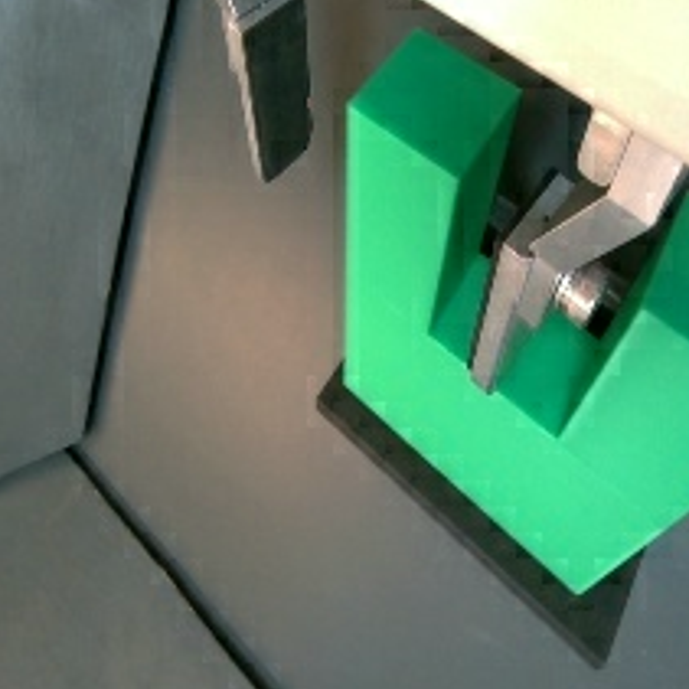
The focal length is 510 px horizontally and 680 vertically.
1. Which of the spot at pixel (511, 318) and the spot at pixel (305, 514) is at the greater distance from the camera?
the spot at pixel (305, 514)
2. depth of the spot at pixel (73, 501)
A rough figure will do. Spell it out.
thirty-two centimetres
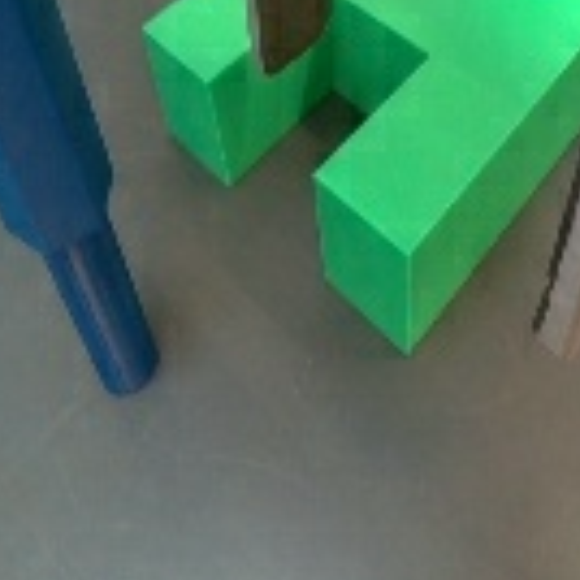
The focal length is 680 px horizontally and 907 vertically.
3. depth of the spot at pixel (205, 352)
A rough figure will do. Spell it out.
eighteen centimetres
